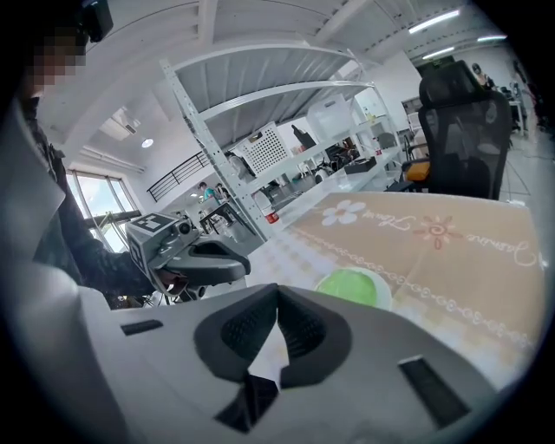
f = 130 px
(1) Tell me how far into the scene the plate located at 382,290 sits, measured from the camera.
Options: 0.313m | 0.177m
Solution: 0.177m
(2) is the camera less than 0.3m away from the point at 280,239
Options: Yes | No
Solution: No
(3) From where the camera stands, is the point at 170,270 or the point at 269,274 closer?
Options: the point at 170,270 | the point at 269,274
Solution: the point at 170,270
